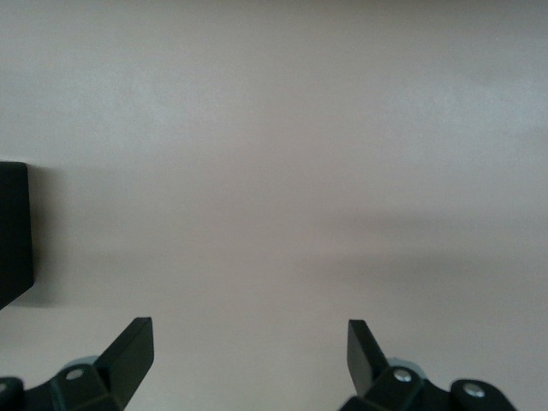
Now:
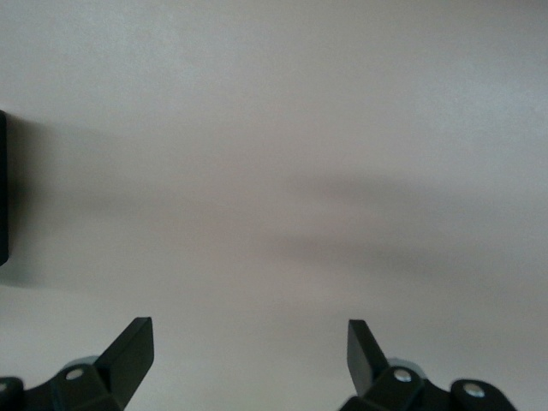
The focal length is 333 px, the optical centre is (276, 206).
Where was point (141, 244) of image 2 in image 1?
[141, 256]
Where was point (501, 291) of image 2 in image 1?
[449, 256]
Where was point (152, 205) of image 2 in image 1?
[147, 222]
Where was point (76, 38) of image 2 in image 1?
[77, 101]
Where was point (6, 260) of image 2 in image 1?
[32, 285]
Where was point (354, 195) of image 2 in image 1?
[308, 191]
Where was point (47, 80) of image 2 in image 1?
[57, 134]
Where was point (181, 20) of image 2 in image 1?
[153, 76]
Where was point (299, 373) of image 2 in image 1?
[290, 356]
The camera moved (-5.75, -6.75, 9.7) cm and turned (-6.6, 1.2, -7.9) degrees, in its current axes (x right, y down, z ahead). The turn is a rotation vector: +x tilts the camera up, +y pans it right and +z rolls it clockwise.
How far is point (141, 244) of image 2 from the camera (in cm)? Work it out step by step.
Match in image 1: (141, 256)
Lens distortion: small
Corrected for the turn = (141, 256) rotated by (6.6, -1.2, 7.9) degrees = (131, 198)
Parallax in y = 198 - 244 = -46 px
Pixels from centre = 198 - 206 = -8 px
Depth = (focal length × move down - pixels from centre × move ahead) / parallax = (333 × (-6.75) - (-8) × 9.7) / (-46) = (-2247.75 - (-77.6)) / (-46) = -2170.15 / (-46) = 47.2 cm
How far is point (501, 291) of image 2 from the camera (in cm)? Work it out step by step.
Match in image 1: (449, 256)
Lens distortion: small
Corrected for the turn = (449, 256) rotated by (6.6, -1.2, 7.9) degrees = (432, 239)
Parallax in x = 432 - 501 = -69 px
Pixels from centre = 432 - 276 = 156 px
Depth = (focal length × move right - pixels from centre × move ahead) / parallax = (333 × (-5.75) - 156 × 9.7) / (-69) = (-1914.75 - 1513.2) / (-69) = -3427.95 / (-69) = 49.7 cm
